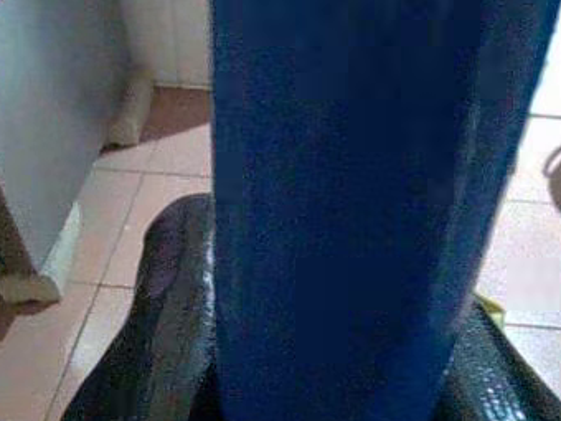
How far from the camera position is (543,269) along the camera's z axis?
1.115 meters

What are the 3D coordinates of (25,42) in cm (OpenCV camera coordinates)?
(-35.1, -23.2, 91.3)

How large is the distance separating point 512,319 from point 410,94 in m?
1.062

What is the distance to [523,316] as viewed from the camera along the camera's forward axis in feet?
3.431

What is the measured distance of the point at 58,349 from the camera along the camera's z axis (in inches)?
38.91

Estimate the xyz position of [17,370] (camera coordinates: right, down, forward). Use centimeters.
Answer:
(-38.5, 23.4, 95.7)

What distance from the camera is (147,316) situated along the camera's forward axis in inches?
2.63

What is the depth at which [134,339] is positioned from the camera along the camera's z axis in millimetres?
64

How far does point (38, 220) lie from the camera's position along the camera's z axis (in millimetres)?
978

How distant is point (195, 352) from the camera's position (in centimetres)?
6.3

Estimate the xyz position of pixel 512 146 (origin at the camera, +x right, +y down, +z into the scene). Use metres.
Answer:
(0.019, -0.005, 0.055)

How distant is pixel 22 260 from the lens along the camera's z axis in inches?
37.59

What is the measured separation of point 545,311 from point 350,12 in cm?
109.9

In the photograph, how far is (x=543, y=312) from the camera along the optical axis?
105.2 centimetres
